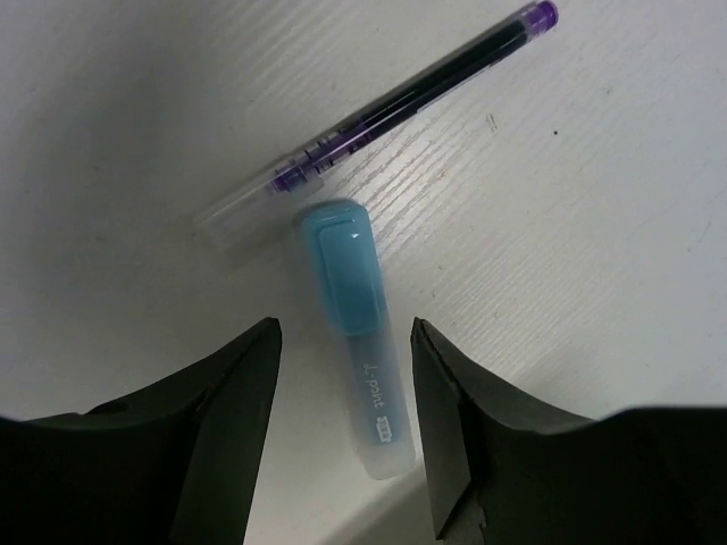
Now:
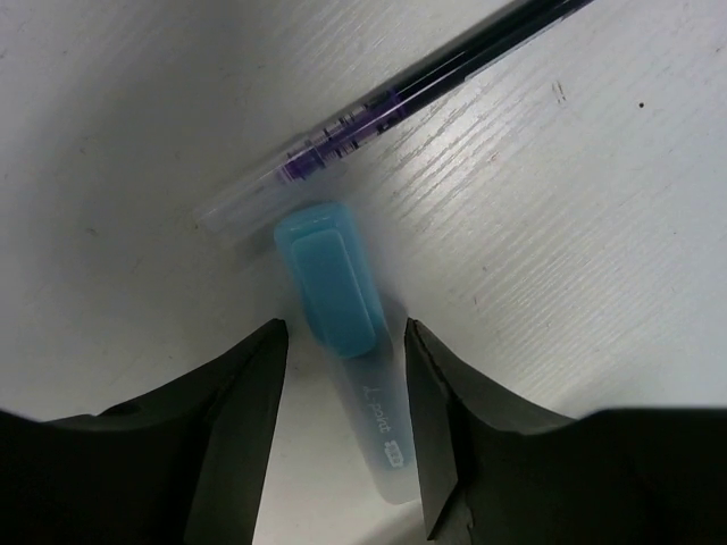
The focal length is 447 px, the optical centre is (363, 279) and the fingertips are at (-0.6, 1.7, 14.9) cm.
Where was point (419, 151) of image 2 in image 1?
[382, 169]
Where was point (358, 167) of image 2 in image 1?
[332, 182]
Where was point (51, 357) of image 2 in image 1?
[47, 358]
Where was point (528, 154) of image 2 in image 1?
[471, 172]
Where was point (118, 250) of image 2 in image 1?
[121, 256]
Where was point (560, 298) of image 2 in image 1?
[504, 291]
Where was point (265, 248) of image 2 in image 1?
[250, 256]
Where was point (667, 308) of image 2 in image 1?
[591, 298]
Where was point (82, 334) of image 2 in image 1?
[79, 336]
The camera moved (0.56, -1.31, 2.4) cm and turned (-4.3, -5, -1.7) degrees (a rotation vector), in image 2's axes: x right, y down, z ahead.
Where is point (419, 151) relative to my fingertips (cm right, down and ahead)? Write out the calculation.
Match in image 1: (382, 169)
Lens distortion: small
Corrected for the turn = (382, 169) rotated by (4.3, 5, 1.7) degrees = (426, 133)
Parallax in y = 133 - 151 = -18 px
Pixels from centre = 133 - 279 = -146 px
Depth = (focal length · move down - pixels from centre · move ahead) / parallax = (447 · (-1.31) - (-146) · 2.4) / (-18) = (-585.57 - (-350.4)) / (-18) = -235.17 / (-18) = 13.1 cm
Right of the camera = (x - centre x) · depth / focal length = (419 - 363) · 13.1 / 447 = 1.6 cm
Down from the camera = (y - centre y) · depth / focal length = (151 - 279) · 13.1 / 447 = -3.8 cm
Offset = (right, down, depth) - fingertips = (1.6, -3.8, 13.1) - (-0.6, 1.7, 14.9) = (2.2, -5.5, -1.8) cm
If I closed now, would that point be between the fingertips? no
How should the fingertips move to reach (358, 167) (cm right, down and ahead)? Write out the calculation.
Match in image 1: (332, 182)
Lens distortion: small
Corrected for the turn = (332, 182) rotated by (4.3, 5, 1.7) degrees = (374, 146)
Parallax in y = 146 - 167 = -21 px
Pixels from centre = 146 - 279 = -133 px
Depth = (focal length · move down - pixels from centre · move ahead) / parallax = (447 · (-1.31) - (-133) · 2.4) / (-21) = (-585.57 - (-319.2)) / (-21) = -266.37 / (-21) = 12.7 cm
Right of the camera = (x - centre x) · depth / focal length = (358 - 363) · 12.7 / 447 = -0.1 cm
Down from the camera = (y - centre y) · depth / focal length = (167 - 279) · 12.7 / 447 = -3.2 cm
Offset = (right, down, depth) - fingertips = (-0.1, -3.2, 12.7) - (-0.6, 1.7, 14.9) = (0.5, -4.9, -2.2) cm
If I closed now, would that point be between the fingertips? no
